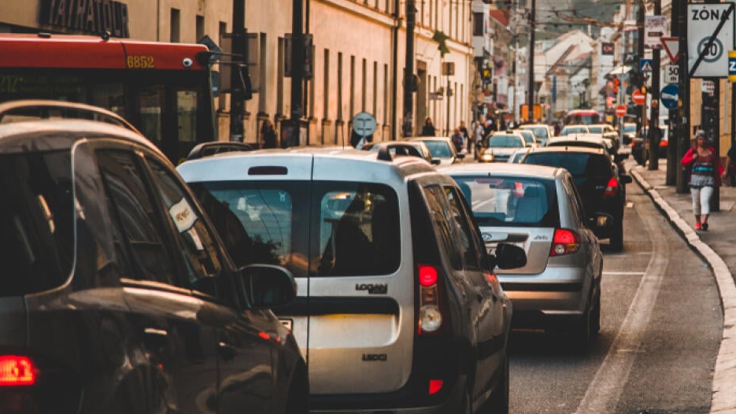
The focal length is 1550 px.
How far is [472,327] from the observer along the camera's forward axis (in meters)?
7.39

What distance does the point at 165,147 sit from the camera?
20843 millimetres

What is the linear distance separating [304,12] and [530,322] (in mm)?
37183

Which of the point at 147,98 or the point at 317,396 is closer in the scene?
the point at 317,396

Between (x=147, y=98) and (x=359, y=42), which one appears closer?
(x=147, y=98)

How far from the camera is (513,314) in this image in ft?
40.2

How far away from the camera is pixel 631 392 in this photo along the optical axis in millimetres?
10484

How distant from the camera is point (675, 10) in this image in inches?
1643

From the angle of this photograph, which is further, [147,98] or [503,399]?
[147,98]

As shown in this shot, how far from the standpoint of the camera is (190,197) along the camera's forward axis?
4.94 meters

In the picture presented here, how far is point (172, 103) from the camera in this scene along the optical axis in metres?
20.9

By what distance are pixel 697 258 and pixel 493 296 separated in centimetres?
1448

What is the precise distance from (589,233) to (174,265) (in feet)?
30.7

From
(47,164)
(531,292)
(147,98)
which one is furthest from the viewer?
(147,98)

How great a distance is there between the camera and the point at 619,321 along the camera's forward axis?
14.9 metres

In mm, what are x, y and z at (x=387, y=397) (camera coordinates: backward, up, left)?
(-6914, -849, -88)

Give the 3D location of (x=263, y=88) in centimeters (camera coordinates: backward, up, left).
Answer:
(-4491, 344, 304)

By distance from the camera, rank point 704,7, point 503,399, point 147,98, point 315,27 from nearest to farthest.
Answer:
point 503,399, point 147,98, point 704,7, point 315,27

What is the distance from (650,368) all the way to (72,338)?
8742 mm

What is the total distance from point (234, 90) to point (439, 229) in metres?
17.0

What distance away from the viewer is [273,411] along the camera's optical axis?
17.1 feet

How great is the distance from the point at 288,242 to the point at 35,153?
3588 millimetres

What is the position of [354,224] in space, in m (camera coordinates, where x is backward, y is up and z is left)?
(-7.06, -0.08, 0.06)
